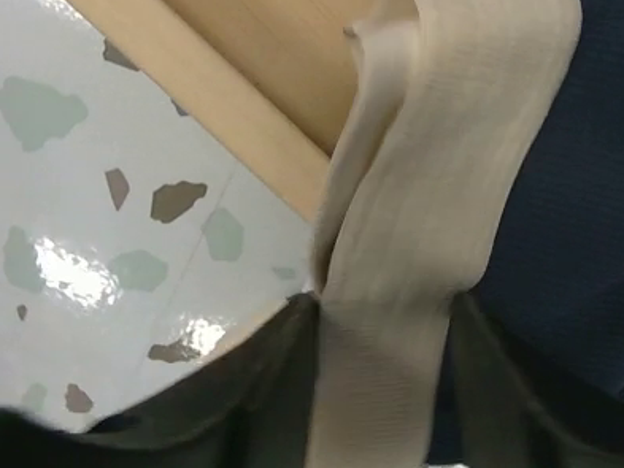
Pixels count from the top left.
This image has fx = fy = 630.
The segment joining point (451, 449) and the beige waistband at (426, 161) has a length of 8 cm.
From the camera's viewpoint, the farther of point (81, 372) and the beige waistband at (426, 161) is point (81, 372).
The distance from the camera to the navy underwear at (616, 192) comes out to 13 cm.
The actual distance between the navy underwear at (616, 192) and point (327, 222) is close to 7 cm.
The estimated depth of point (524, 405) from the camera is 8 cm.
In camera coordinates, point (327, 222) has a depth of 13 cm.
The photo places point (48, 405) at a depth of 23 cm.
